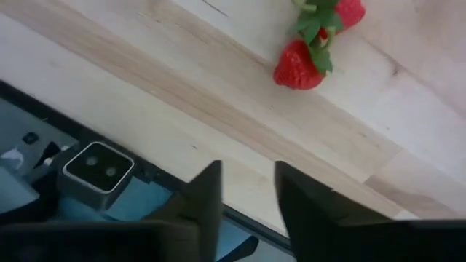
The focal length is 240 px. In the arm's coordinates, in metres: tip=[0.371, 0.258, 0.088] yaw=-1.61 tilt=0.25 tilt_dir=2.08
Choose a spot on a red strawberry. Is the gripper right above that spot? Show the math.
Red strawberry: at (296, 75)
Going straight down, the gripper lands at: (269, 100)
Gap right in the image ≈ 0.017 m
Gap up in the image ≈ 0.028 m
Image right, in the arm's axes = (cos(yaw), sin(yaw)) = (cos(-1.61), sin(-1.61)) = (-0.039, -0.999)
Image up, in the arm's axes = (-sin(yaw), cos(yaw)) = (0.999, -0.039)
Move = gap right * image right + gap up * image up = 0.017 * (-0.039, -0.999) + 0.028 * (0.999, -0.039) = (0.027, -0.018) m
Target = tip + move = (0.371, 0.258) + (0.027, -0.018) = (0.398, 0.240) m
Length of the move = sqrt(0.027^2 + (-0.018)^2) = 0.032 m
Lined up (within 0.02 m)? 0.032 >= 0.02, so no
